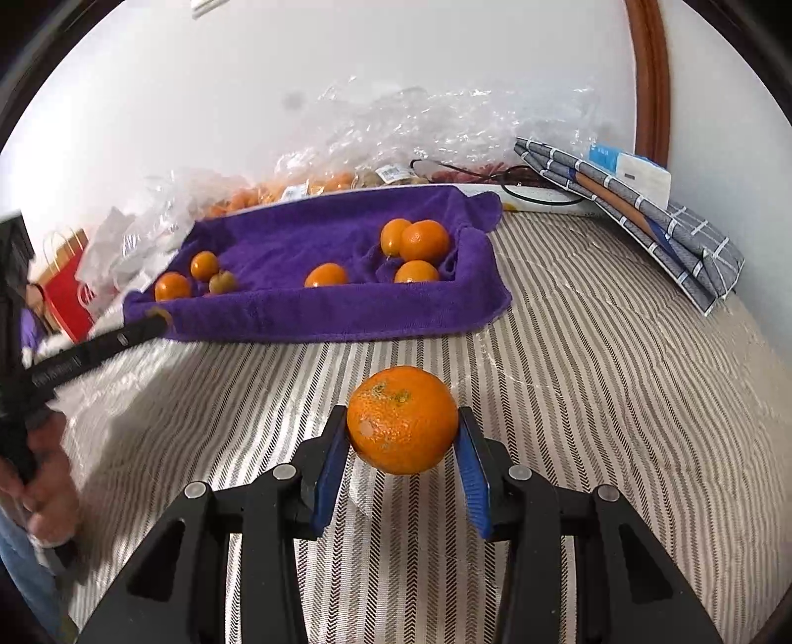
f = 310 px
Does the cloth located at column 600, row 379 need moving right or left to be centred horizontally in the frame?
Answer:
left
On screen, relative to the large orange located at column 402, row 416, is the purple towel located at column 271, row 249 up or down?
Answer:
up
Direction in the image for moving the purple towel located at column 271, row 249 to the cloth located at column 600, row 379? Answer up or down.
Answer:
down
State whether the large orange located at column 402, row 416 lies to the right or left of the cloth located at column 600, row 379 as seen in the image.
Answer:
left
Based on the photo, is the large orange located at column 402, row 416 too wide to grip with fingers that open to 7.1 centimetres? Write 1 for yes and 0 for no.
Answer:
0
